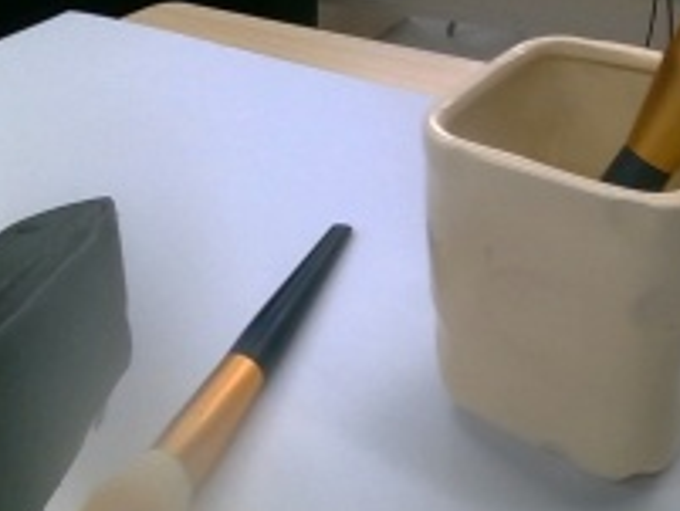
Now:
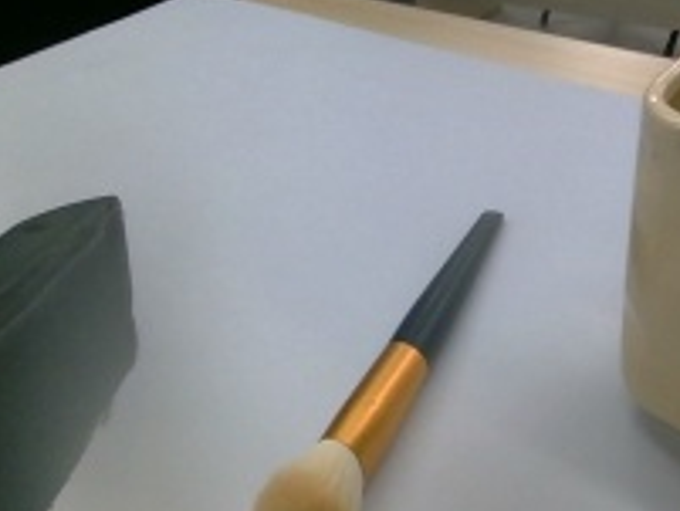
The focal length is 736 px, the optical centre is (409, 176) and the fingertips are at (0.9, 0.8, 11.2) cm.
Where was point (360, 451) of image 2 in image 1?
[187, 459]
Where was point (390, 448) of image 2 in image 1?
[222, 453]
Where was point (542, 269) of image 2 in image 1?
[385, 277]
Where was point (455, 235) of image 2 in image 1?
[307, 249]
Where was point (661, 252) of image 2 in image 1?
[450, 259]
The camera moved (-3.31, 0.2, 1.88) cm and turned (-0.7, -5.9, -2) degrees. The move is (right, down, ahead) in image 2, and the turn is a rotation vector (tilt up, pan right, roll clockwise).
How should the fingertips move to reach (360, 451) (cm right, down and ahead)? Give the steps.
In image 1: (187, 459)
Lens distortion: small
Without the rotation = (187, 459) rotated by (0.7, 5.9, 2) degrees = (259, 435)
Parallax in x = 259 − 360 = -101 px
Pixels from centre = 259 − 409 = -150 px
Depth = (focal length × move right − pixels from centre × move ahead) / parallax = (736 × (-3.31) − (-150) × 1.88) / (-101) = (-2436.16 − (-282)) / (-101) = -2154.16 / (-101) = 21.3 cm
Right of the camera = (x − centre x) × depth / focal length = (360 − 409) × 21.3 / 736 = -1.4 cm
Down from the camera = (y − centre y) × depth / focal length = (451 − 176) × 21.3 / 736 = 8.0 cm
Offset = (right, down, depth) − fingertips = (-1.4, 8.0, 21.3) − (0.9, 0.8, 11.2) = (-2.3, 7.2, 10.1) cm
Would the fingertips close on that exact spot? no
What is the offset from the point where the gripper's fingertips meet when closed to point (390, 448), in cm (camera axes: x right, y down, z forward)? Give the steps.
In image 1: (222, 453)
Lens distortion: small
Without the rotation = (222, 453) rotated by (0.7, 5.9, 2) degrees = (292, 432)
Parallax in x = 292 − 390 = -98 px
Pixels from centre = 292 − 409 = -117 px
Depth = (focal length × move right − pixels from centre × move ahead) / parallax = (736 × (-3.31) − (-117) × 1.88) / (-98) = (-2436.16 − (-219.96)) / (-98) = -2216.2 / (-98) = 22.6 cm
Right of the camera = (x − centre x) × depth / focal length = (390 − 409) × 22.6 / 736 = -0.6 cm
Down from the camera = (y − centre y) × depth / focal length = (448 − 176) × 22.6 / 736 = 8.4 cm
Offset = (right, down, depth) − fingertips = (-0.6, 8.4, 22.6) − (0.9, 0.8, 11.2) = (-1.5, 7.6, 11.4) cm
Would the fingertips close on that exact spot? no
